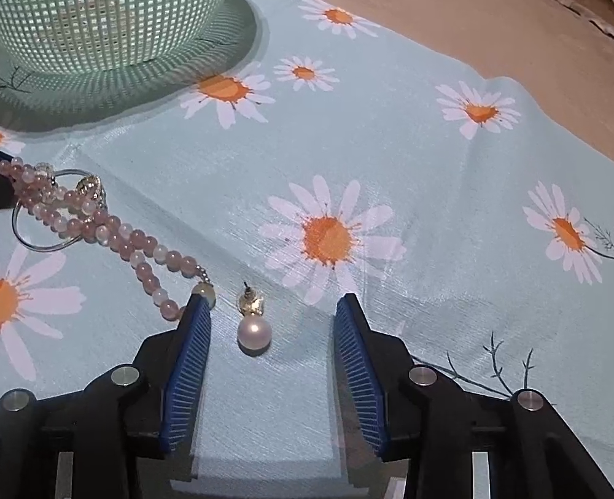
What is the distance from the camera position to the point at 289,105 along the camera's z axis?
18.6cm

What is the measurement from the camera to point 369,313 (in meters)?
0.13

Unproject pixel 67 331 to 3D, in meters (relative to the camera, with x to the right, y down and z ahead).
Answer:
(-0.078, 0.030, 0.105)

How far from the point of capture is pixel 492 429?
0.235ft

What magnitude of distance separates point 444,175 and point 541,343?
91 millimetres

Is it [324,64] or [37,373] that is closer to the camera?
[37,373]

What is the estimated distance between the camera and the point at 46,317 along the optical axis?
10.5 centimetres

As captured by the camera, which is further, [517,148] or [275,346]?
[517,148]

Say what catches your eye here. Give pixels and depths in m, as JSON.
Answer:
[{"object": "pearl earring", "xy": [255, 332], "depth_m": 0.121}, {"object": "cloth", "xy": [392, 146], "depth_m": 0.180}]

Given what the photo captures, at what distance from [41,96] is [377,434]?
0.22 metres

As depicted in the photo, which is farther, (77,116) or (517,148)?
(517,148)

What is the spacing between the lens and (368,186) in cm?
16.3

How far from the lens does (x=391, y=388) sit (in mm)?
84

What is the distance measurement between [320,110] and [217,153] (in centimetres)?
6.3

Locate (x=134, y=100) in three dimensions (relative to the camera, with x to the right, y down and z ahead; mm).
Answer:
(-87, -75, 168)

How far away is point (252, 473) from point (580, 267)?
172 millimetres

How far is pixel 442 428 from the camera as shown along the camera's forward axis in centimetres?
6.9

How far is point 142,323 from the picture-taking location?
0.12m
